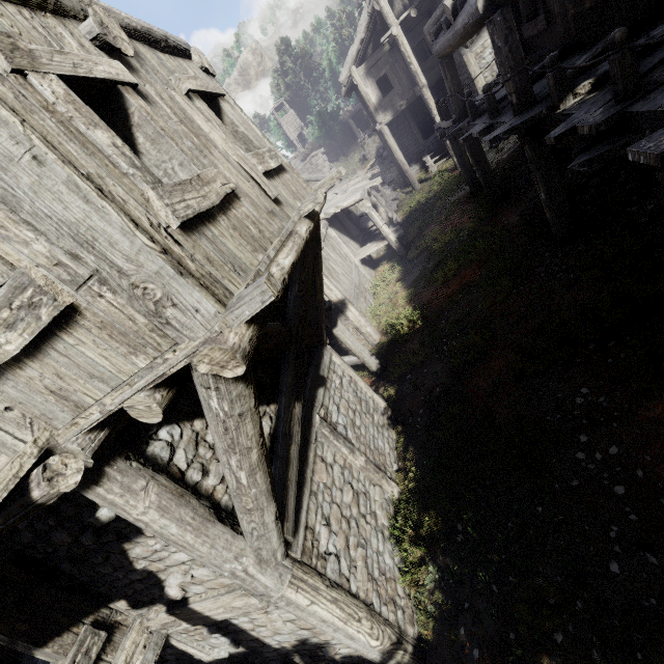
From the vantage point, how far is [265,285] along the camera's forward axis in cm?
227

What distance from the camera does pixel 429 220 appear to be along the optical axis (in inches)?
667

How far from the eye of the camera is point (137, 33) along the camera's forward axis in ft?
12.5

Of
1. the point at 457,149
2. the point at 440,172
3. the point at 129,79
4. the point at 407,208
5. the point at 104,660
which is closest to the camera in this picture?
the point at 129,79

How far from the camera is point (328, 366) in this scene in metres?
7.65

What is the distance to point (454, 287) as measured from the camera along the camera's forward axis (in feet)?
35.6

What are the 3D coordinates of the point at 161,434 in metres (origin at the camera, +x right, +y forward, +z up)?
(-2.00, 3.89, -1.20)

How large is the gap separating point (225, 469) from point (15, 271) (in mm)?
2147

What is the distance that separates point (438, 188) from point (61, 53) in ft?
64.2

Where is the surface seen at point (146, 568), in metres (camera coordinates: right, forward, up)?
(-2.28, 4.08, -2.90)

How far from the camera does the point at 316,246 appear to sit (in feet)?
21.6

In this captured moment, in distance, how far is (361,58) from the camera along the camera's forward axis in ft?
66.4

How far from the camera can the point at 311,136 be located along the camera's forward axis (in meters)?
47.4

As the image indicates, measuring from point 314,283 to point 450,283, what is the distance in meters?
6.17

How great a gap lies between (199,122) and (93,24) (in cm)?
116

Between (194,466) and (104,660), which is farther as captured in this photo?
(104,660)

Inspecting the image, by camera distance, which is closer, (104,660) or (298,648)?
(104,660)

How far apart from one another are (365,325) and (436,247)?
451 centimetres

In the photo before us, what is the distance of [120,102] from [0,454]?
336 cm

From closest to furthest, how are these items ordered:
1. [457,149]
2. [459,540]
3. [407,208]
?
[459,540]
[457,149]
[407,208]

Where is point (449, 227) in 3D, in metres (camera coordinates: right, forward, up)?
(5.12, 14.43, 4.53)

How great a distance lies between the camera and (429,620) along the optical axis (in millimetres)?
5324

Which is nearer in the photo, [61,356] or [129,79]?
[61,356]
